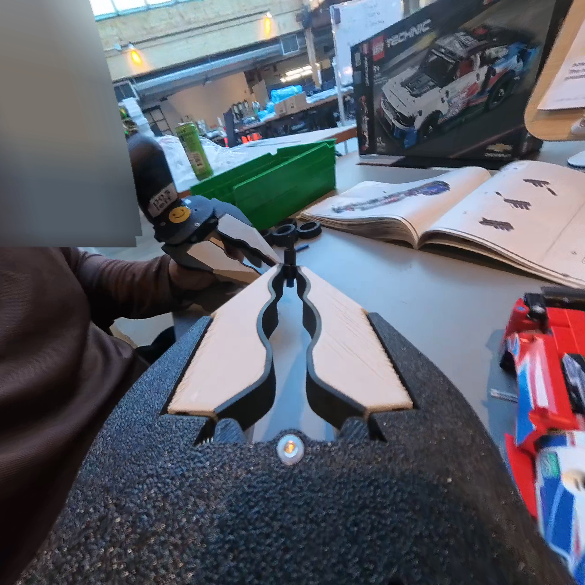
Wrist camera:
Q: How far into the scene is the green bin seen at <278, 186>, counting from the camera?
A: 481 millimeters
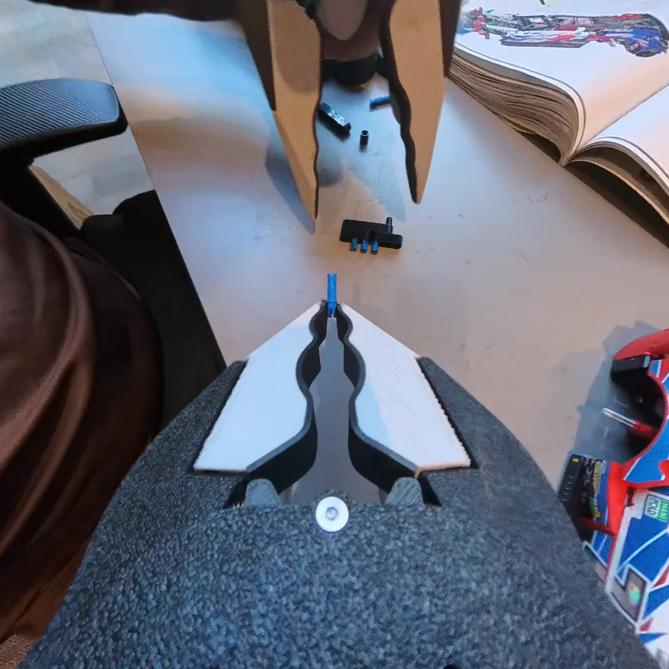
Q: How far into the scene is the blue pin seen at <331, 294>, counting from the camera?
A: 146 millimeters
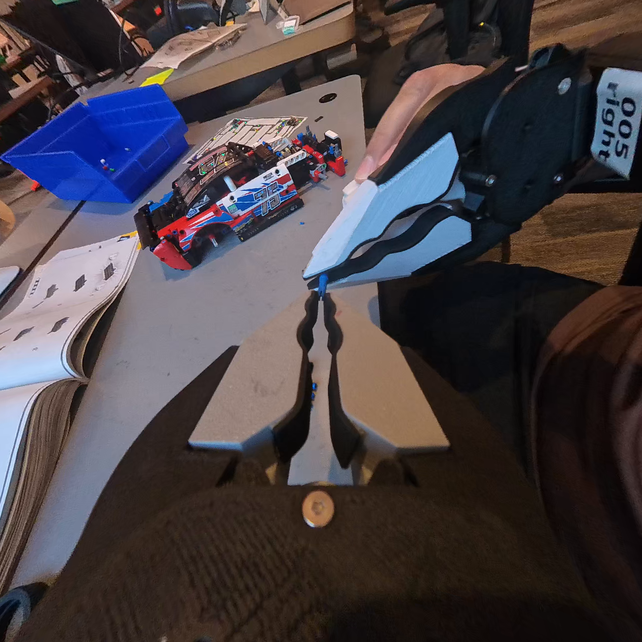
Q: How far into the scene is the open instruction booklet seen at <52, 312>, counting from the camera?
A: 355 millimeters
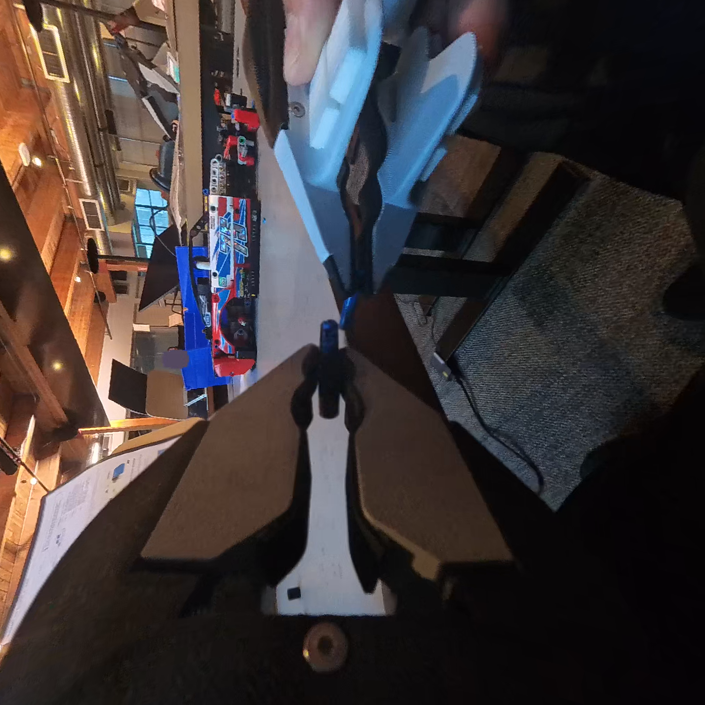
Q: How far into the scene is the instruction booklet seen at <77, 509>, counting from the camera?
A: 684 millimeters
